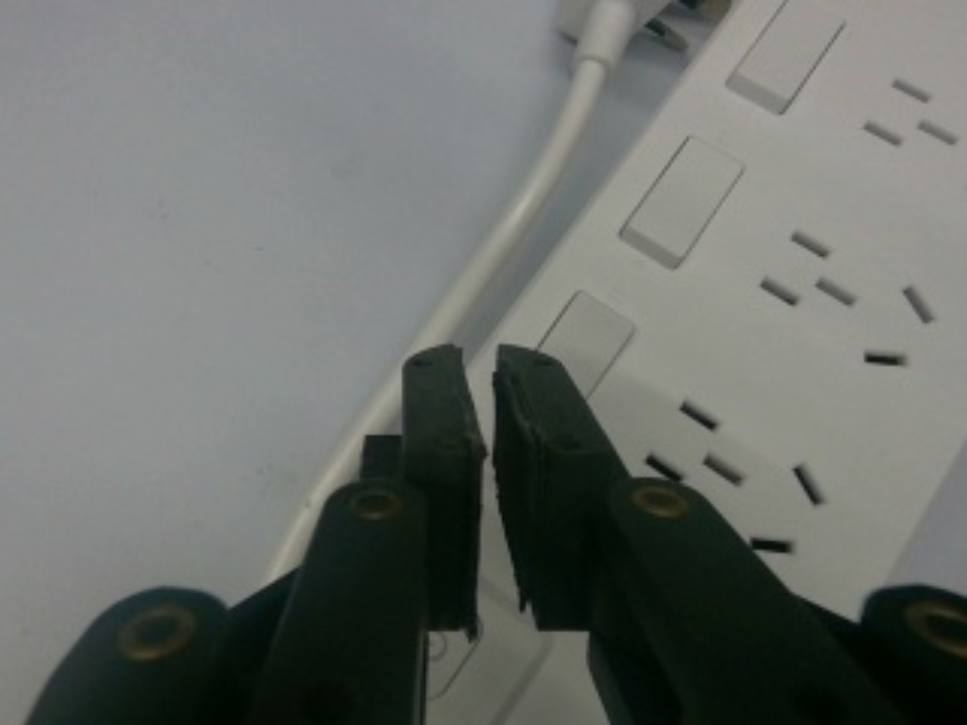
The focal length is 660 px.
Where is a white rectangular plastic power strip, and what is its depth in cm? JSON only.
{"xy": [781, 300], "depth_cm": 13.0}
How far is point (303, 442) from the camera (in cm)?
15.7
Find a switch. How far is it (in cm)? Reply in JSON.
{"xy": [672, 219], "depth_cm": 13.6}
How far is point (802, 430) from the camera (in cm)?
12.4
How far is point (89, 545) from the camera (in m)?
0.15
